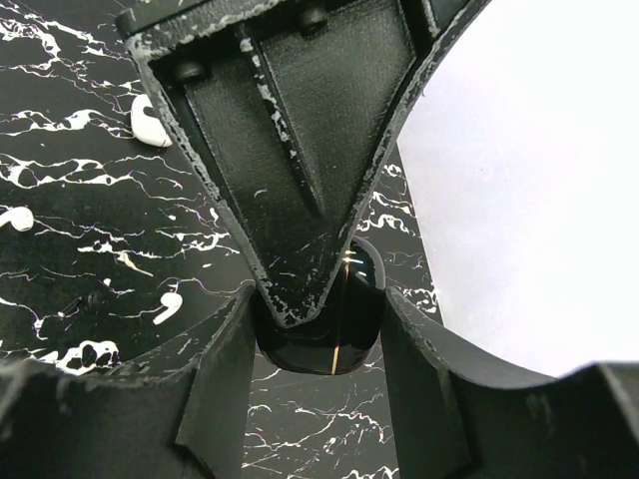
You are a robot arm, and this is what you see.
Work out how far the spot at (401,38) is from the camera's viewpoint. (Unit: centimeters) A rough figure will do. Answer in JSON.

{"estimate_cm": 9}

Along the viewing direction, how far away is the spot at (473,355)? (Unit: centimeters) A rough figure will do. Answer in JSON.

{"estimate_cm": 8}

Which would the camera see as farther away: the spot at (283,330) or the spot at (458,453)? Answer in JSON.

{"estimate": "spot at (283,330)"}

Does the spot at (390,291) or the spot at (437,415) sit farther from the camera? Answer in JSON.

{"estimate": "spot at (390,291)"}

